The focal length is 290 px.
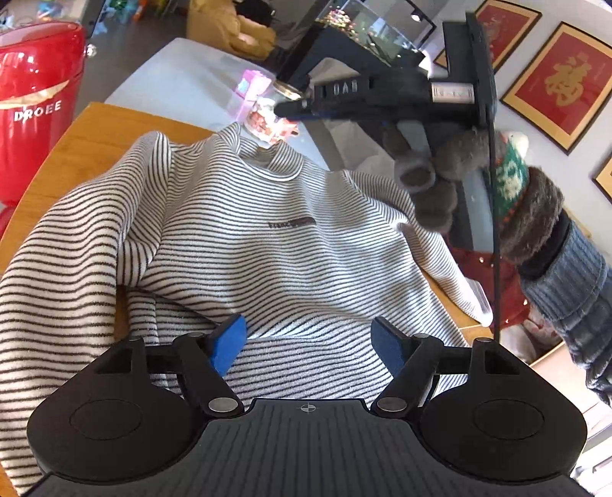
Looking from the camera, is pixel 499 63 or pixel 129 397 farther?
pixel 499 63

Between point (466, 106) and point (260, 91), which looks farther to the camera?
point (260, 91)

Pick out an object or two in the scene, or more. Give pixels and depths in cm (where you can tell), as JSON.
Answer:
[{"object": "rolled round collar", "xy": [267, 164]}, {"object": "wooden table", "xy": [91, 141], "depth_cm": 18.6}, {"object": "striped sweater", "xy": [244, 237]}]

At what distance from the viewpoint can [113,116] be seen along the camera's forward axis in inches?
8.77

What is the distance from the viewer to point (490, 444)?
42mm

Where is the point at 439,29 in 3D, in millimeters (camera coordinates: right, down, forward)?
(1325, -2251, 1982)

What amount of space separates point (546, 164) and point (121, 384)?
1.976 meters

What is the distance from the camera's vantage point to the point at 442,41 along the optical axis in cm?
193.3

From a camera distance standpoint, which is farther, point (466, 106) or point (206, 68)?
point (206, 68)

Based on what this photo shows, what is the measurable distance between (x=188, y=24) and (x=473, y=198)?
2.383 meters

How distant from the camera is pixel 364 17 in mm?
1752

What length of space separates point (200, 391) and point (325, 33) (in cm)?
244.1

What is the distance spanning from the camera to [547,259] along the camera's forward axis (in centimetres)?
17.4

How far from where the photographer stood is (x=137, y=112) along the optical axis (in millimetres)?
250

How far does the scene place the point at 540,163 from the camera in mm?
1253

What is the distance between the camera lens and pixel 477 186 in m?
0.175

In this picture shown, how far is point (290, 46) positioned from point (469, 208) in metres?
4.030

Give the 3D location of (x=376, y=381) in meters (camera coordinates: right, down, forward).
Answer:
(0.047, 0.087, 0.178)
